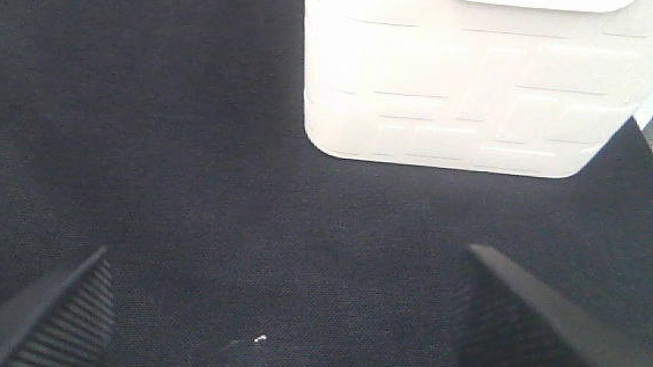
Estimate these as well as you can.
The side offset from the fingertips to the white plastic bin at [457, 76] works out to 0.112 meters right.
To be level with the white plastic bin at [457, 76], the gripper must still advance 0.244 meters.
